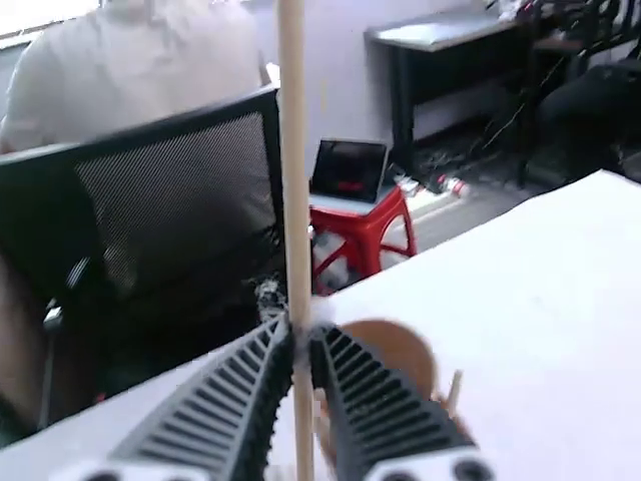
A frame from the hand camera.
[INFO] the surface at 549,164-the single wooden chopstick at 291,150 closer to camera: the single wooden chopstick at 291,150
